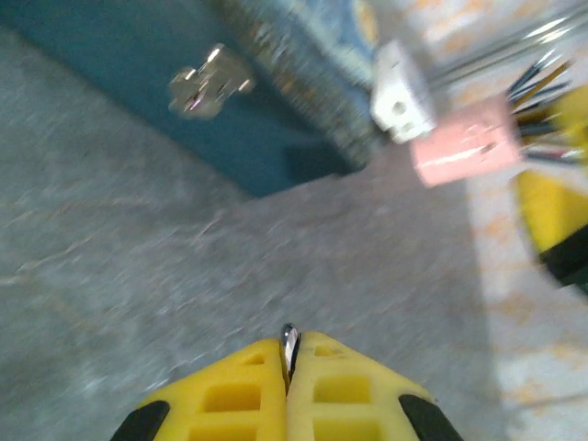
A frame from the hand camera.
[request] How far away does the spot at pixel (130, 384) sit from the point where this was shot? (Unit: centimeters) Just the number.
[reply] 14.7
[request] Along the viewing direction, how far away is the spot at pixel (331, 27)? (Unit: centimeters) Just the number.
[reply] 18.4
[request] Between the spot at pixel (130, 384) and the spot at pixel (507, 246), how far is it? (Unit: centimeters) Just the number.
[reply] 67.6
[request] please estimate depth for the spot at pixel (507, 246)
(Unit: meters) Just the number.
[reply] 0.644
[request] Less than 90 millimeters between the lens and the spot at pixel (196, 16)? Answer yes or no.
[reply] No.
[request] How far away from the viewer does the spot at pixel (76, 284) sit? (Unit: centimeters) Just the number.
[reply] 13.9
